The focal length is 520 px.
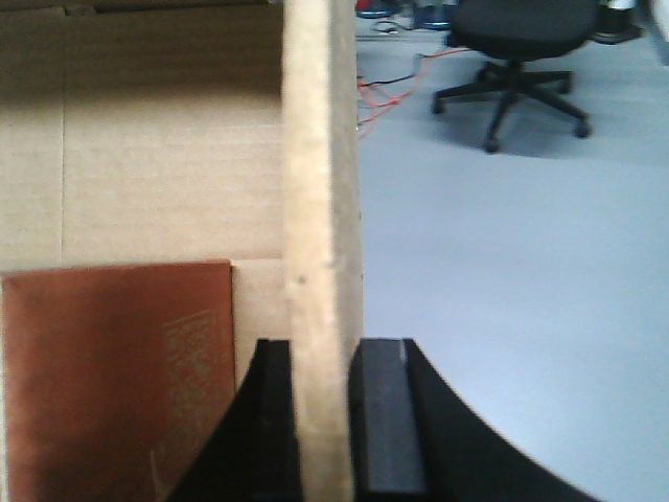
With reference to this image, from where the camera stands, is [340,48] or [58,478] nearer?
[340,48]

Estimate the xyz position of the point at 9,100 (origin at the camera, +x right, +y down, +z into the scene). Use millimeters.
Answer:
(-176, -72, 283)

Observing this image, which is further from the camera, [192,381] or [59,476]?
[192,381]

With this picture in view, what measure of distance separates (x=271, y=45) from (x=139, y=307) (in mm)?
151

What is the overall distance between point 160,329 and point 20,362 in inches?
2.73

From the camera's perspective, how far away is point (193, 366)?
24.3 centimetres

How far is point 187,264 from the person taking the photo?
239mm

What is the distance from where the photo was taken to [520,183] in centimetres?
112.4

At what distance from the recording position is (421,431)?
3.16 inches

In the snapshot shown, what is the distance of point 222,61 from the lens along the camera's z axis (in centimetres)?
27.3

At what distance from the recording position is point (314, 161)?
0.088 metres

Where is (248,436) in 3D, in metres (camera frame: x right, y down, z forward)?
(-0.013, 0.031, 0.079)

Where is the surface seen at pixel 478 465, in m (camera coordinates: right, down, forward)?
(0.019, 0.030, 0.068)

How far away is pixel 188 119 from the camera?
0.271m

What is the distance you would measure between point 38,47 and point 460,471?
1.007ft

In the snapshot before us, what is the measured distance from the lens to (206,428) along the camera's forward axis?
0.255 m

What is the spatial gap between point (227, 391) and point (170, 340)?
0.174 ft

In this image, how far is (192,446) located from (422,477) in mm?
205

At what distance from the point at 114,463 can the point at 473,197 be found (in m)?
1.017

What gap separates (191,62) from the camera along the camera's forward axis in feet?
0.898

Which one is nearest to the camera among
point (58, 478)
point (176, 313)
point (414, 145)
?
point (58, 478)

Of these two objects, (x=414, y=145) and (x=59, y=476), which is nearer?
(x=59, y=476)

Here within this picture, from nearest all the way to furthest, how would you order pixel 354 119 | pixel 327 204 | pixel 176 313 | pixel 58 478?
pixel 327 204 → pixel 354 119 → pixel 58 478 → pixel 176 313
